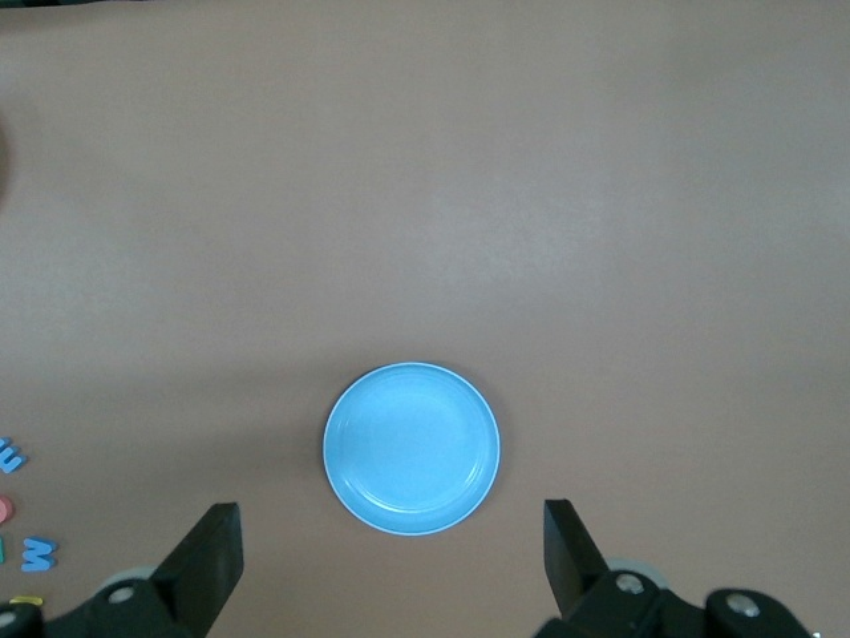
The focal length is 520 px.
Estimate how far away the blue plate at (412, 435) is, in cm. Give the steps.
Physical size ≈ 19.5 cm
Edges: (324, 449), (498, 449)
Size in the image = 498 − 324 = 174 px
Depth = focal length × physical size / size in the image = 520 × 19.5 / 174 = 58.3 cm
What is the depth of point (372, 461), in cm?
59.1
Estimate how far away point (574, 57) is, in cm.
58.1
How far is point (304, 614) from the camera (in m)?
0.60
